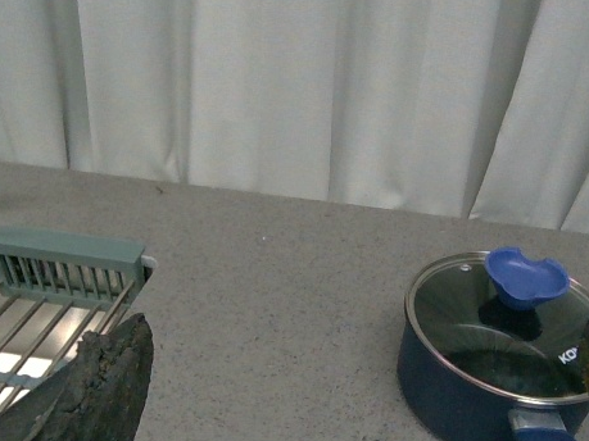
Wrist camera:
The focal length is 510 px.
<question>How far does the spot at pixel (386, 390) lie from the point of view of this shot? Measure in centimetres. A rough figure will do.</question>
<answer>44</answer>
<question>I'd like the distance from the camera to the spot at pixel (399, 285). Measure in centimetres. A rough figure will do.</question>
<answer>57</answer>
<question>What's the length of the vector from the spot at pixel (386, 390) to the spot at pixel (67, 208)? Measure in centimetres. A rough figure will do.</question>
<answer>48</answer>
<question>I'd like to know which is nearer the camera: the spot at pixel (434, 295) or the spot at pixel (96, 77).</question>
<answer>spot at pixel (434, 295)</answer>
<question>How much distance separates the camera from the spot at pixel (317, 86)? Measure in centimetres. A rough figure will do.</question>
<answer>64</answer>
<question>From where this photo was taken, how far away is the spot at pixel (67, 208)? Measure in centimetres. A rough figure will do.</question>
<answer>69</answer>
